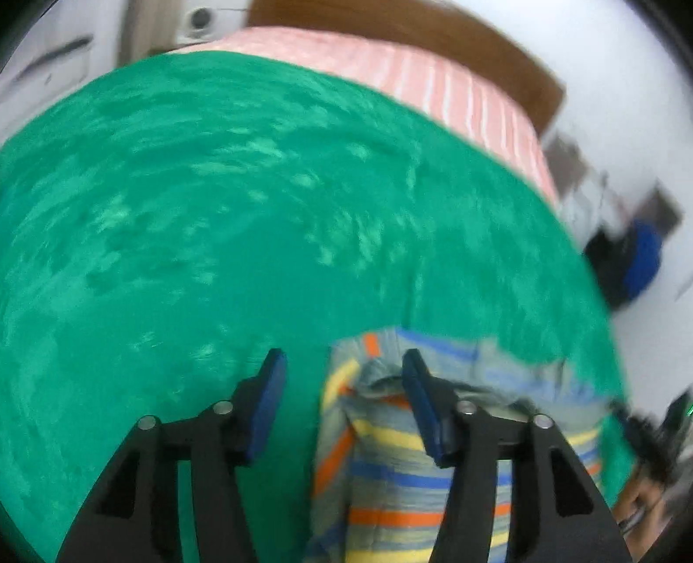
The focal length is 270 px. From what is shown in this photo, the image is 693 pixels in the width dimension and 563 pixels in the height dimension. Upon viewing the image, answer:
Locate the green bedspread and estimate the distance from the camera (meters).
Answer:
(213, 214), 0.198 meters

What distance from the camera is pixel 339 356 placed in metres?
0.17

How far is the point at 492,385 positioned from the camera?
0.679 feet

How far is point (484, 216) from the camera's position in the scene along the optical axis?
41.2 centimetres

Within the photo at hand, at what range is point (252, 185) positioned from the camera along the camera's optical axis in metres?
0.23

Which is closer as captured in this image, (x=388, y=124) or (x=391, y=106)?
(x=388, y=124)

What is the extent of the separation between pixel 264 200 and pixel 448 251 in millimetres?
208

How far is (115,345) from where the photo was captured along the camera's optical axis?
0.12 m

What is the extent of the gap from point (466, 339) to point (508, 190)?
57.5 centimetres

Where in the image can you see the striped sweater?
(389, 473)

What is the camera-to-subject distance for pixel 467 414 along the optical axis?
0.07 metres

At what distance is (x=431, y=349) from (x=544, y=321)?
9.70 inches

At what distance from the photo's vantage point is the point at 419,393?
9.2 centimetres

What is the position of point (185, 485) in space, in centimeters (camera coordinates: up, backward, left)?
(-10.8, -9.2, 8.4)

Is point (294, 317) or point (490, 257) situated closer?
point (294, 317)

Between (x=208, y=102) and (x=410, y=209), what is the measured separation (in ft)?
1.11

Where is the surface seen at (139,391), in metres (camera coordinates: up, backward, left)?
(-0.063, -0.110, 0.117)

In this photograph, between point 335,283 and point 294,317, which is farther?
point 335,283

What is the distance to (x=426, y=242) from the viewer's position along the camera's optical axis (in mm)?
289
